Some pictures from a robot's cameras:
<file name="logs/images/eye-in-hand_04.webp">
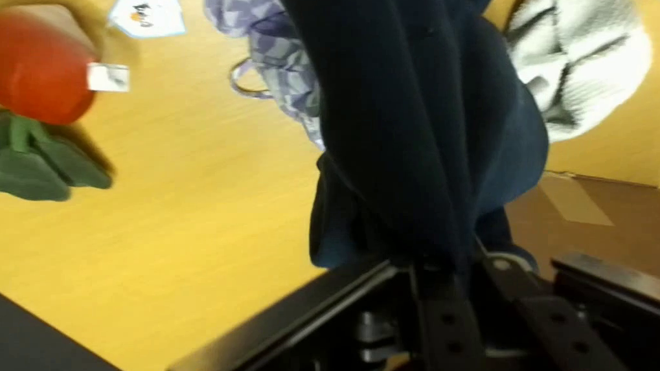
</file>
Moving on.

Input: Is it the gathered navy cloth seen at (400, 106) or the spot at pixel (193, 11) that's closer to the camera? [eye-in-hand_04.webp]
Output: The gathered navy cloth seen at (400, 106).
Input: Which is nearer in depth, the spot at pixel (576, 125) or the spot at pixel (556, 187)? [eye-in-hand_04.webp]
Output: The spot at pixel (576, 125).
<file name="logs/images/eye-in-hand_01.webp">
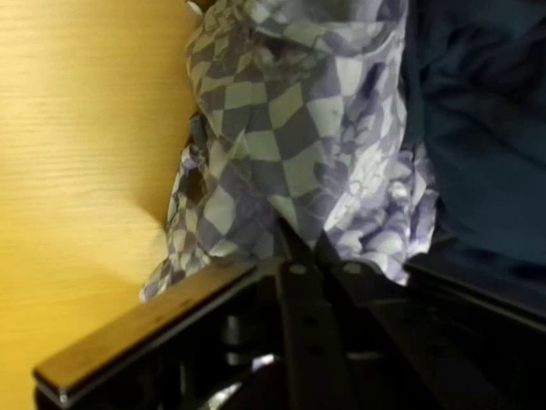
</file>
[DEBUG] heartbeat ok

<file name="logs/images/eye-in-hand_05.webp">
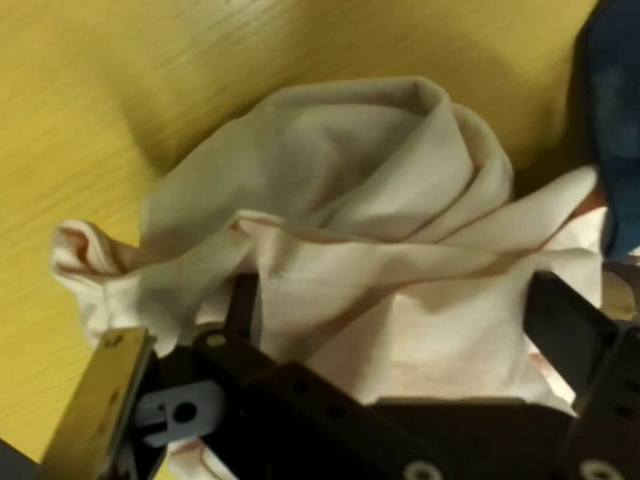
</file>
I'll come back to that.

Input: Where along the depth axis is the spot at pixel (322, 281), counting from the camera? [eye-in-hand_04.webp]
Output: 11.9 centimetres.
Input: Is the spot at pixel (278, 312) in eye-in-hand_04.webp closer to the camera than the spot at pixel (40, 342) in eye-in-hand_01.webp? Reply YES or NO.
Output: YES.
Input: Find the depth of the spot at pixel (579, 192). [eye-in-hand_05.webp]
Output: 19.0 centimetres.
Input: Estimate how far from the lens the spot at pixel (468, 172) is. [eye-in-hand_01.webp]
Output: 25.2 centimetres.
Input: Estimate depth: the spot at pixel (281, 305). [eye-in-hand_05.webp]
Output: 15.7 centimetres.
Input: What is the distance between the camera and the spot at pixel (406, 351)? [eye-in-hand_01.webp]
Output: 9.2 centimetres.
